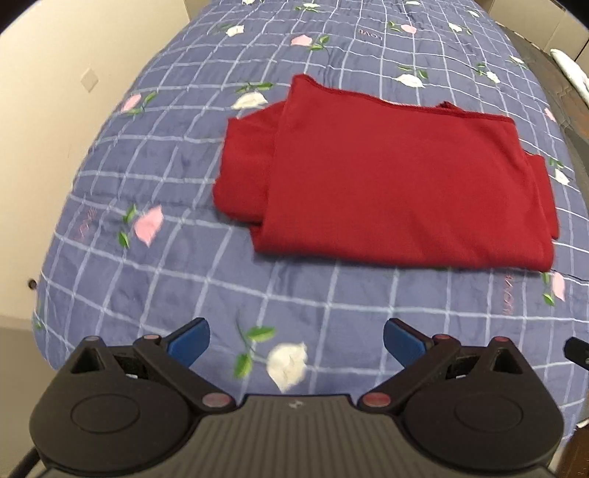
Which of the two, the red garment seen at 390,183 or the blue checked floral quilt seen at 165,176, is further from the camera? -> The blue checked floral quilt
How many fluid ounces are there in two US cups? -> Two US cups hold 16 US fluid ounces.
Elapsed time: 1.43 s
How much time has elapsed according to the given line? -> The elapsed time is 1.43 s.
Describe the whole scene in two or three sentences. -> A piece of red fabric, apparently a folded garment, lies on a blue cloth patterned with white grid lines, flowers and leaves. Two dark gripper parts with blue pads reach in from the bottom of the view. A pale wall is visible on the left, and part of a wooden floor shows on the right.
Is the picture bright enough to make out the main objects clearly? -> Yes, the scene is well lit and the main objects are easy to make out.
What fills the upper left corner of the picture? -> A plain, pale wall
